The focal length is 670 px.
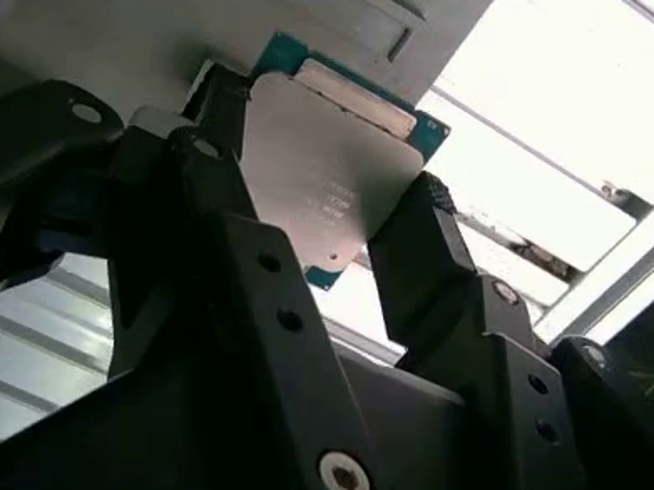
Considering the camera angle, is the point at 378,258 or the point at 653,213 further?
the point at 653,213

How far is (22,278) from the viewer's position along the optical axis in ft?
0.331

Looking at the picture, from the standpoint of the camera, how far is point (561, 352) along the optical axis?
0.120 m

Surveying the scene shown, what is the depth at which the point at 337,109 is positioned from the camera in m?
0.143

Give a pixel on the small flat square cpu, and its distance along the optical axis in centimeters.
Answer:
(332, 184), 15.3 centimeters

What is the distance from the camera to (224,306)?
8.1 cm

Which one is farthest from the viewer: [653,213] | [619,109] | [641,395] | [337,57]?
[653,213]

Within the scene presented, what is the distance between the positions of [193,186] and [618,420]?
7.6 centimetres

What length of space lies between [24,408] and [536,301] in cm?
25.4

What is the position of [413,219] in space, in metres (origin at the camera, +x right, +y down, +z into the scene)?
(0.019, -0.006, 0.151)

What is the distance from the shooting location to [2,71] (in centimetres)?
22.7

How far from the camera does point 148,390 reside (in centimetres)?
7.4

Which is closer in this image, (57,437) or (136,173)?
(57,437)

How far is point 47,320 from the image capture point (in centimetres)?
30.0

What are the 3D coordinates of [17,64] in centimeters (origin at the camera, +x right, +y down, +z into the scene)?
(-11.1, -6.5, 22.6)

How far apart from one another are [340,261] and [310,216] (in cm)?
1.6

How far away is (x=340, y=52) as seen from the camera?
0.725 ft

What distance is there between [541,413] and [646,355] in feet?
4.798
